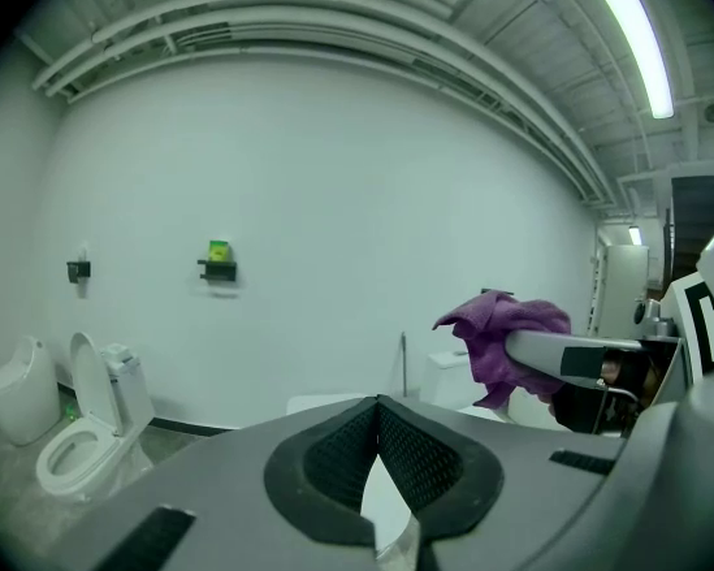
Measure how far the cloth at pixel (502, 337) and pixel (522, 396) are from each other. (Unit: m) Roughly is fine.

~1.88 metres

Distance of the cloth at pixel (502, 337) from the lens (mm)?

~134 millimetres

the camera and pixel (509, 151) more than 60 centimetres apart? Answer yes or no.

yes

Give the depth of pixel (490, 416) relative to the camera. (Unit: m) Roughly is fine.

~0.81 metres

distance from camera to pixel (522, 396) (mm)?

~1202 millimetres

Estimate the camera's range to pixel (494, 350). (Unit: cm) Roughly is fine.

~14 centimetres

